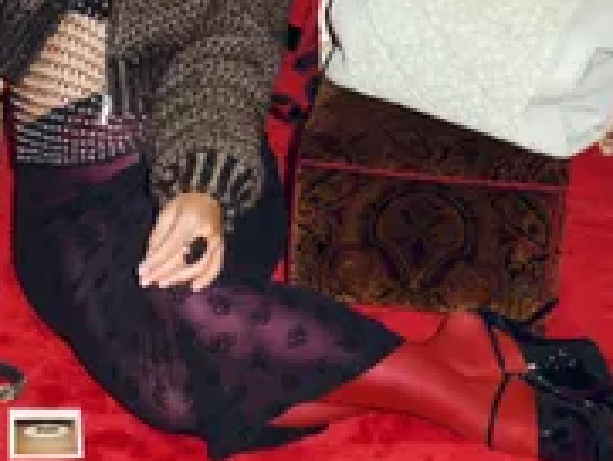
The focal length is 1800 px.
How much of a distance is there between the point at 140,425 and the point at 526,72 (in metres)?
0.82

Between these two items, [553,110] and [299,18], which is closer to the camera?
[553,110]

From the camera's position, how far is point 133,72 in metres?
2.70

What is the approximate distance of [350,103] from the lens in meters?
3.01

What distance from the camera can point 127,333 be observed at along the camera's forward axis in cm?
269

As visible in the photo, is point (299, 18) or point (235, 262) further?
point (299, 18)

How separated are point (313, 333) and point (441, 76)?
20.5 inches

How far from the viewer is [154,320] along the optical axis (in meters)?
2.66

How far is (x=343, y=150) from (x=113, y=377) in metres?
0.54

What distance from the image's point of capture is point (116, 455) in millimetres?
2748

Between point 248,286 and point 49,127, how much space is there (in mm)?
439

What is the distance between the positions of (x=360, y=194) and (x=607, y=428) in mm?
558

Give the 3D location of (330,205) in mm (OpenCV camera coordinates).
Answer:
(38, -42, 2968)

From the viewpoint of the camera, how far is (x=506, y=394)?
9.07 ft

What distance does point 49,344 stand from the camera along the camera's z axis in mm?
3032

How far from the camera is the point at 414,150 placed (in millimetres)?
2911

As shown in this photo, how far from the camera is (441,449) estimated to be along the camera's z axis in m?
2.80

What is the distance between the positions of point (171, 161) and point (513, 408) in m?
0.67

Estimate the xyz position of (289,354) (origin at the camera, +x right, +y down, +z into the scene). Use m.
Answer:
(-0.03, 0.18, 2.61)

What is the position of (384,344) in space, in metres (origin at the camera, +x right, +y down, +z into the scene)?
(0.11, 0.17, 2.65)
